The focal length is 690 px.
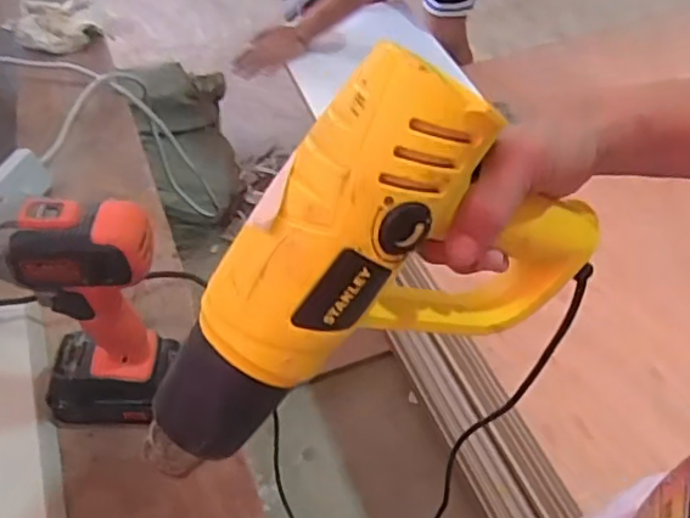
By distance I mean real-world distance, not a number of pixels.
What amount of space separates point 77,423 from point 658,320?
0.831 metres

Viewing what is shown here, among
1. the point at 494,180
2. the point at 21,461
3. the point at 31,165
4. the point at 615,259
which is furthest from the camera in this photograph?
the point at 615,259

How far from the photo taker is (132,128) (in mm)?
898

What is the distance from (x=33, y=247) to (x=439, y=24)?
4.586ft

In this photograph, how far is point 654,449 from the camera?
3.053 ft

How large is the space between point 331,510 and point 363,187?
3.884 feet

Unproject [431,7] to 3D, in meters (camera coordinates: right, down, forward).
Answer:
(0.197, -0.577, 1.676)

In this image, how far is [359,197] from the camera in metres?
0.306

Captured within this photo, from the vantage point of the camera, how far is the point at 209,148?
189.9 centimetres

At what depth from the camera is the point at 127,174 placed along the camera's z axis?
33.30 inches

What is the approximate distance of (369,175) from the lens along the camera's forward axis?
30.5cm

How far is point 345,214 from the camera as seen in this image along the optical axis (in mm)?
308

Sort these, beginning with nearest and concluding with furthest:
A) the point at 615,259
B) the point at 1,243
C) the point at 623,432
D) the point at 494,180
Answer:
1. the point at 494,180
2. the point at 1,243
3. the point at 623,432
4. the point at 615,259

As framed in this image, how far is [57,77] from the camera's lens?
96.8 cm

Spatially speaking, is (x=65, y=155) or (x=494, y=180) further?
(x=65, y=155)

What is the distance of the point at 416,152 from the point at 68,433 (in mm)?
446

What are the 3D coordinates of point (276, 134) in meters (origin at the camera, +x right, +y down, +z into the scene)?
(-0.223, -0.399, 2.280)

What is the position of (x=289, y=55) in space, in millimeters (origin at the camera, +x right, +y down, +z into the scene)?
(-133, -472, 1662)

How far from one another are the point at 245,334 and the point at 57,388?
32.9 centimetres

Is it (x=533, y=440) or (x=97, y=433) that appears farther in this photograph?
(x=533, y=440)

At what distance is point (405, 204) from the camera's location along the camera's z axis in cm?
30.8

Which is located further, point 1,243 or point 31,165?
point 31,165

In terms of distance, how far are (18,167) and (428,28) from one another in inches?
45.47
